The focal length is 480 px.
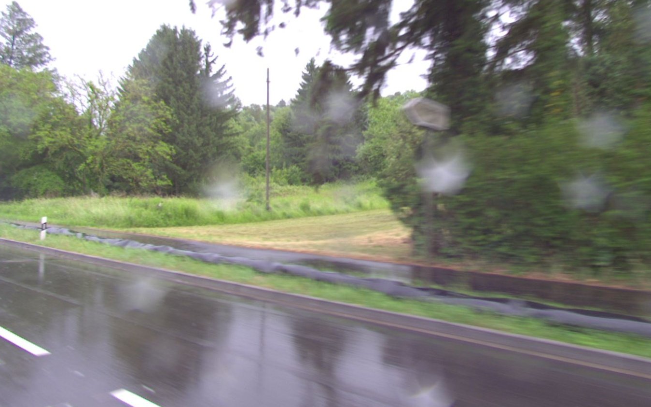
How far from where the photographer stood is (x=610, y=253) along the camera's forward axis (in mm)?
8061

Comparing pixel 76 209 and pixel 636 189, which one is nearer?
pixel 636 189

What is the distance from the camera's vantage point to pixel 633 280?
7.73 metres

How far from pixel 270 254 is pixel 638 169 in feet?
27.4

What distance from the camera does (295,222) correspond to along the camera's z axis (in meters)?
32.8

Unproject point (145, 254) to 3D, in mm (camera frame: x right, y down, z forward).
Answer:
(-4377, 1199, 11962)

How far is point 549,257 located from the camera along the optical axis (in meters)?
8.74

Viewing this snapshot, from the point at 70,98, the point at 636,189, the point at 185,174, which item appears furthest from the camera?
the point at 185,174

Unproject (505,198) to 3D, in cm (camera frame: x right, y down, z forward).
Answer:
(346, -9, 909)

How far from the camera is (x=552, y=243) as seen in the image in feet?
29.2

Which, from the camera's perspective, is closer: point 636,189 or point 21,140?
point 636,189

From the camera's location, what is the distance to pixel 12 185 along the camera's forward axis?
43.9 meters

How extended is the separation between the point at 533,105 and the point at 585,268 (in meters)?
5.78

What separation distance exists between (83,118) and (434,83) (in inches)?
1501

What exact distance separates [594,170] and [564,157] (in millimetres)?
629

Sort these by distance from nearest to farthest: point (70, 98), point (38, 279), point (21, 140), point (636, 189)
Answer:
point (636, 189) → point (38, 279) → point (70, 98) → point (21, 140)

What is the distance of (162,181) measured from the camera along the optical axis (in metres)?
54.1

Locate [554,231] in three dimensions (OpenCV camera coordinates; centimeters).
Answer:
(410, 49, 850)

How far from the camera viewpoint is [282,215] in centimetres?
3602

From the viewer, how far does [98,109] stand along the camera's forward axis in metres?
44.5

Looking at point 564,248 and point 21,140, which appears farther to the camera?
point 21,140

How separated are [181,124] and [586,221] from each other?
51.7m

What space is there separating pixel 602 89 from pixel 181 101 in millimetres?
49530
